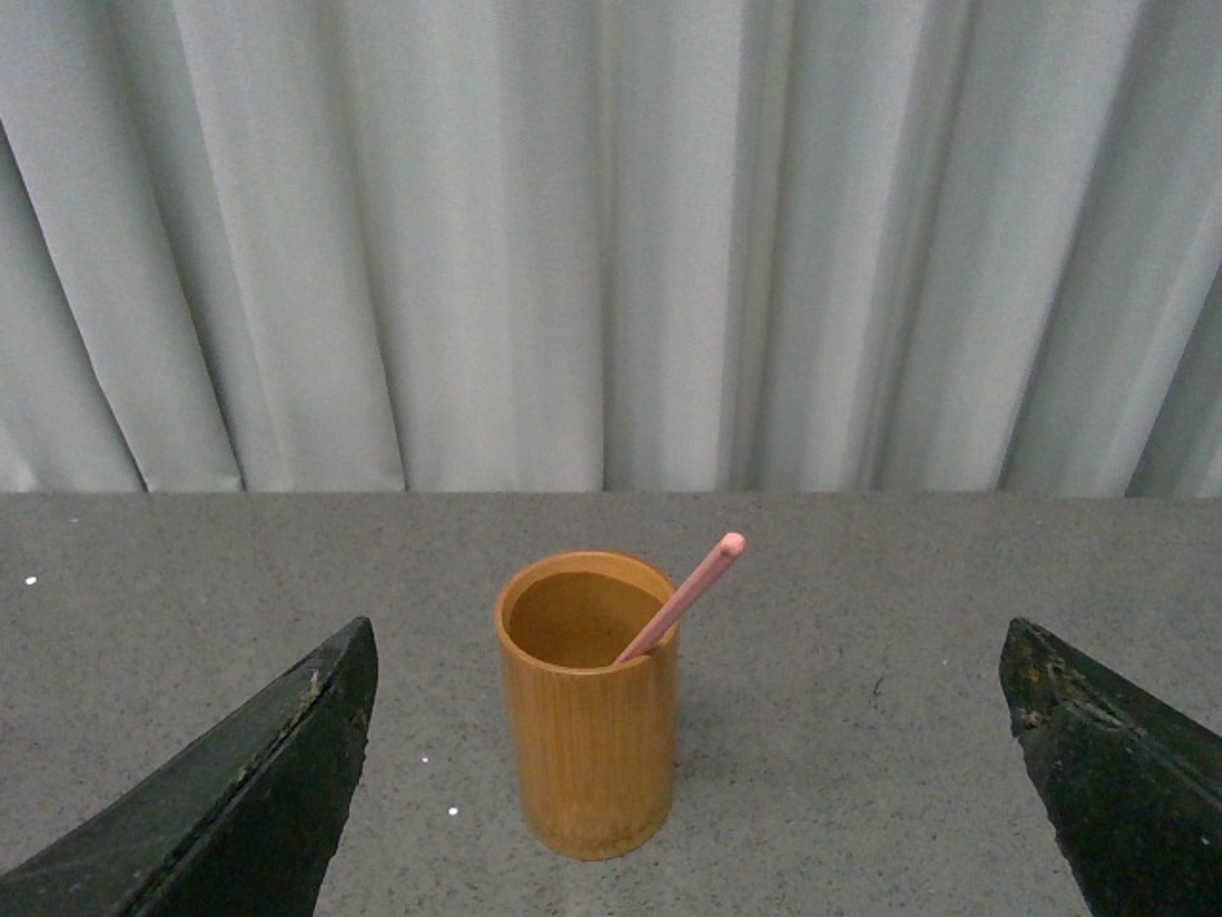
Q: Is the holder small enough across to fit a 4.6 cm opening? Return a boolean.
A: false
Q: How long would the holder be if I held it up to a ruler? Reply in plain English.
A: The real-world length of the holder comes to approximately 15.0 cm.
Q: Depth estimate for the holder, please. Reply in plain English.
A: Looking through the camera, the holder is about 31.7 cm away.
